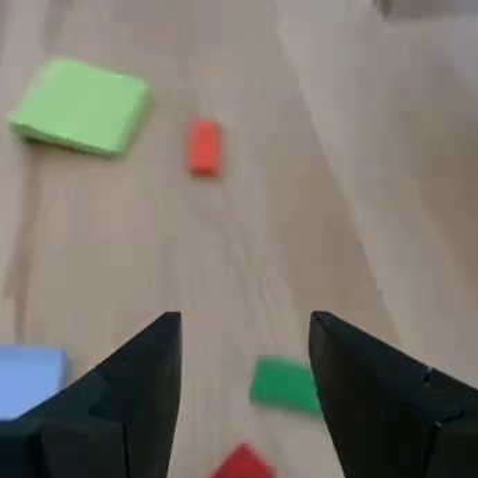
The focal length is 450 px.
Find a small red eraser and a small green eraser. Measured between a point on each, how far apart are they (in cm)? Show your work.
Small red eraser: at (236, 475), depth ≈ 18.8 cm
Small green eraser: at (284, 384), depth ≈ 20.8 cm
Difference in the image plane ≈ 4.1 cm
Depth difference = 20.8 − 18.8 = 2.0 cm
Distance = √(difference in the image plane² + depth difference²) = √(4.1² + 2.0²) = 4.6 cm
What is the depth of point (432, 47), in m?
0.36
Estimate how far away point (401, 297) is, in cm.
23.5
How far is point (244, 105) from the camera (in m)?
0.32
